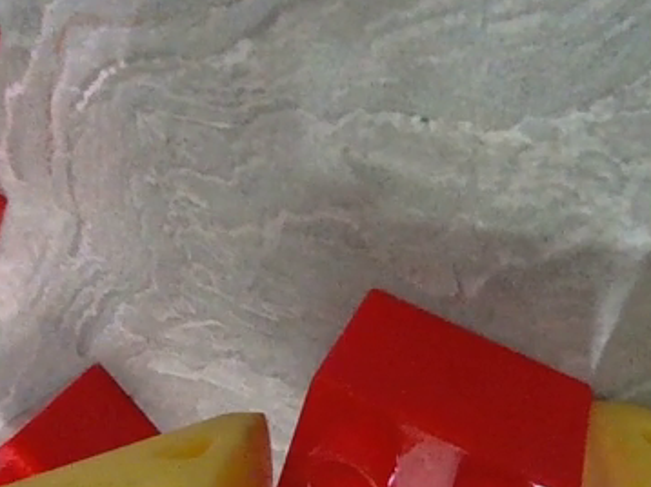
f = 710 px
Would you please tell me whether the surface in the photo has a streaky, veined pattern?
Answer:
Yes, it does.
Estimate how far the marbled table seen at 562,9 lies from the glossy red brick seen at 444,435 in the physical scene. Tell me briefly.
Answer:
~0.047 m
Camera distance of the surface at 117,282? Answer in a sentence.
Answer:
That's 0.114 m.
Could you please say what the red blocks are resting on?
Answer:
A grey, marbled surface.
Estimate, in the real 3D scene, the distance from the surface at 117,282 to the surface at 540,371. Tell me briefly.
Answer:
approx 0.064 m
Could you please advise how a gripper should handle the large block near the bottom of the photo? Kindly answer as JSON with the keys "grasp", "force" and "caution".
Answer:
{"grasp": "close on two opposite flat sides", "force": "gentle but firm", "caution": "the surface looks smooth and shiny, so it may slip"}
